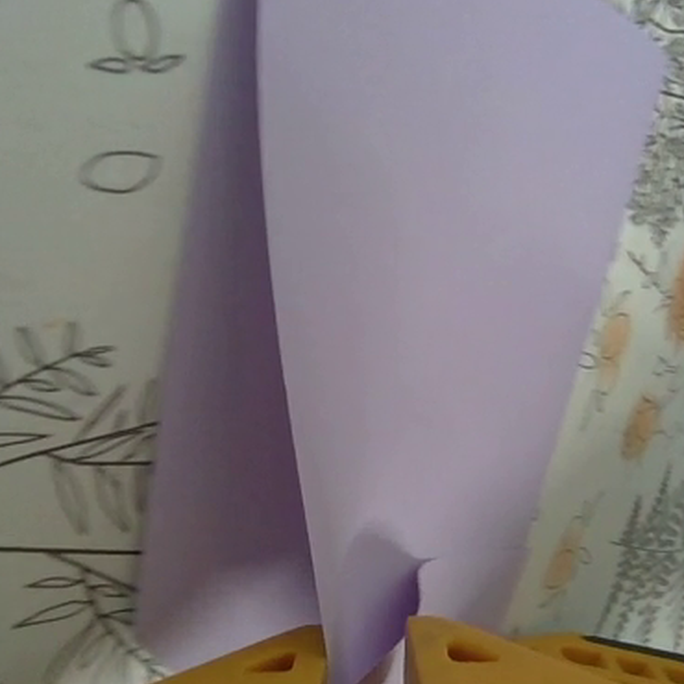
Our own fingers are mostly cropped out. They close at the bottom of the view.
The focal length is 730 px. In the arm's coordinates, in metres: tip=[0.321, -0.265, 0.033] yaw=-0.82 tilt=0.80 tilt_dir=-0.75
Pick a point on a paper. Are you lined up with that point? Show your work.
Paper: pixel (439, 219)
Spot straight below the gripper: (261, 580)
Error right in the picture: about 0.039 m
Error up in the picture: about 0.047 m
Picture right, in the arm's axes = (cos(yaw), sin(yaw)) = (cos(-0.82), sin(-0.82)) = (0.682, -0.731)
Picture up, in the arm's axes = (-sin(yaw), cos(yaw)) = (0.731, 0.682)
Move = error right * picture right + error up * picture up = 0.039 * (0.682, -0.731) + 0.047 * (0.731, 0.682) = (0.061, 0.004) m
Goal = tip + move = (0.321, -0.265) + (0.061, 0.004) = (0.382, -0.261) m
Distance to move = sqrt(0.061^2 + 0.004^2) = 0.061 m
Lined up (within 0.02 m)? 0.061 >= 0.02, so no
